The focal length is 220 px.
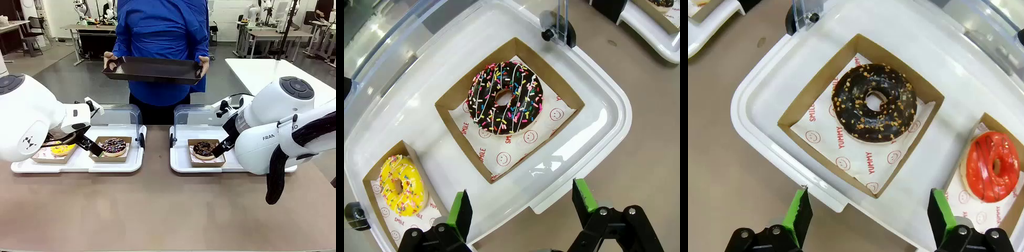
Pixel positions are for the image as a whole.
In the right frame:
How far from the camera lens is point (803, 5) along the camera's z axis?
20.7 cm

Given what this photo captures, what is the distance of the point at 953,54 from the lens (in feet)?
0.941

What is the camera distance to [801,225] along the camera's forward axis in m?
0.112

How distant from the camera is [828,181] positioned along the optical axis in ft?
0.746

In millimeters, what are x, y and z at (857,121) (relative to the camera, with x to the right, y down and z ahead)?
(1, -4, 216)

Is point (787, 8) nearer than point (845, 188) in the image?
No

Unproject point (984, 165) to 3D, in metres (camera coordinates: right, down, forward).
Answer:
(0.150, 0.045, 0.220)

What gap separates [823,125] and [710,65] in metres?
0.194

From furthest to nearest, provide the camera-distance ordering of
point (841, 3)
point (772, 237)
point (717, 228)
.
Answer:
point (841, 3)
point (717, 228)
point (772, 237)

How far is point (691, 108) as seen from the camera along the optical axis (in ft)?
0.793

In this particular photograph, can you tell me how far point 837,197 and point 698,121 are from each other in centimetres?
21.2

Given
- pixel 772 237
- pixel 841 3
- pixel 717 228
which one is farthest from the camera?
pixel 841 3

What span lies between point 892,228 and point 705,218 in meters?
0.237

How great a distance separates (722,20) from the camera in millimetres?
245

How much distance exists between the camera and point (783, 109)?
9.47 inches

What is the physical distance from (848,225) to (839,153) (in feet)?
0.278

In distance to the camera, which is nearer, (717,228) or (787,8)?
(717,228)

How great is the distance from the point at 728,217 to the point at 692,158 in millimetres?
91

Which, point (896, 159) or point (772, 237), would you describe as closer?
point (772, 237)

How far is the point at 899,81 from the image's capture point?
23.1cm

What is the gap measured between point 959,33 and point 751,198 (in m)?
0.365

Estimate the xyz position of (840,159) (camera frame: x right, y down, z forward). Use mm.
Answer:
(-17, 36, 238)

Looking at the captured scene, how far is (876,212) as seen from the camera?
0.225 metres
